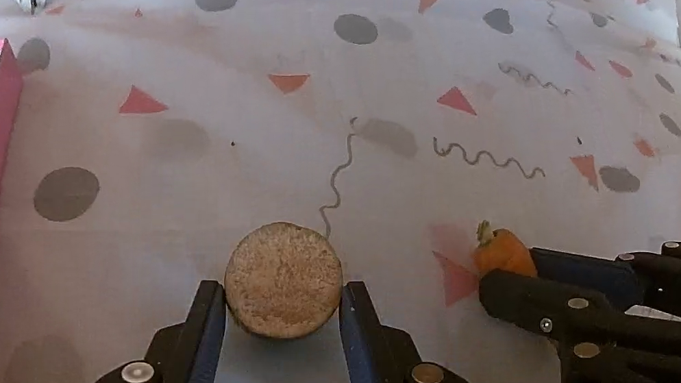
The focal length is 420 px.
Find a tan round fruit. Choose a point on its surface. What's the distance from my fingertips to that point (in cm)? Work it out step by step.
Where the fingertips would meet: at (279, 290), depth ~ 13.1 cm
Tan round fruit: at (281, 280), depth ~ 11.9 cm
Ahead = object depth - fingertip depth = 11.9 - 13.1 = -1.2 cm
Right of the fingertips ~ 0.1 cm
Down from the fingertips ~ -0.6 cm
Distance = sqrt(ahead**2 + right**2 + down**2) = sqrt((-1.2)**2 + 0.1**2 + (-0.6)**2) = 1.3 cm
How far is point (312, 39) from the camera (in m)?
0.264
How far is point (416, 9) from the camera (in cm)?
29.8
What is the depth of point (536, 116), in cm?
23.6
